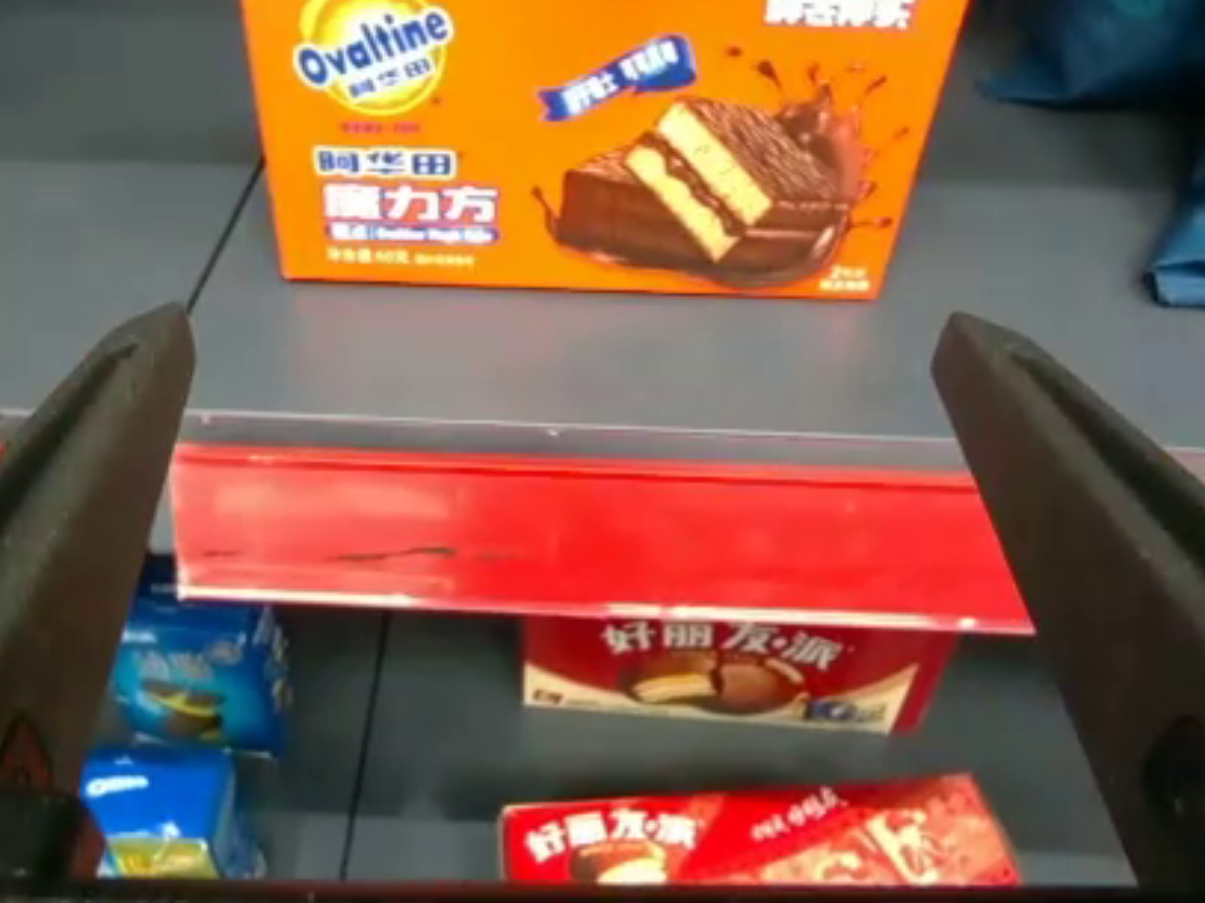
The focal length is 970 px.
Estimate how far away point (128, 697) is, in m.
0.650
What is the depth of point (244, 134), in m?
0.424
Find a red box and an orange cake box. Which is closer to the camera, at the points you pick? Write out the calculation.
Red box: pixel (747, 670), depth ≈ 66.6 cm
Orange cake box: pixel (602, 84), depth ≈ 29.6 cm
Comparison: 29.6 < 66.6
Answer: orange cake box
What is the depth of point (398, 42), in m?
0.290
